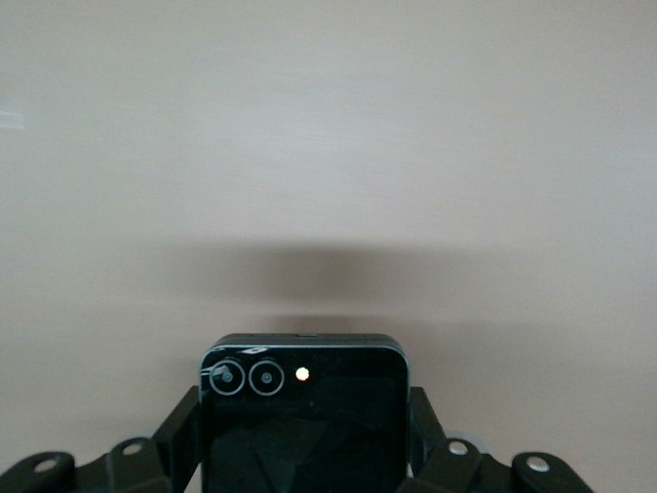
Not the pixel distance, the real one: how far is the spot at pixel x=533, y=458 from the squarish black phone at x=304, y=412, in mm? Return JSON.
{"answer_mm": 70}
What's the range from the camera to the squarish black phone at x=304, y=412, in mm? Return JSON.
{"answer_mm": 136}
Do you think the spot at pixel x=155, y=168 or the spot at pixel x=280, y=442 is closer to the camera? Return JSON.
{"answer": "spot at pixel x=280, y=442"}
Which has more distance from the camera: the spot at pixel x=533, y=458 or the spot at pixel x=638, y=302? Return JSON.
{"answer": "spot at pixel x=638, y=302"}
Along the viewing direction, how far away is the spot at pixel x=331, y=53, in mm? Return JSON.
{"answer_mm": 207}
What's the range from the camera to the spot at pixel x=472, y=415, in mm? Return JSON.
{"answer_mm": 234}
